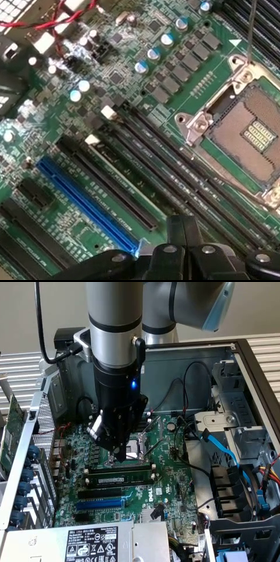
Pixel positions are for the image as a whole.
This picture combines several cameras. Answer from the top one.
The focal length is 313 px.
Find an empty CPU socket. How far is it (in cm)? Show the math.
Pixel: (262, 137)
Opposite edges: (232, 157), (279, 106)
Apparent span = √((279 − 232)² + (157 − 106)²) = 69 px
Physical span ≈ 4.9 cm
Distance from the camera = focal length × physical span / apparent span = 313 × 4.9 / 69 = 22.2 cm
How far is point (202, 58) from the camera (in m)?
0.213
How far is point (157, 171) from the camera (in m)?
0.215
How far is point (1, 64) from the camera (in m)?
0.208
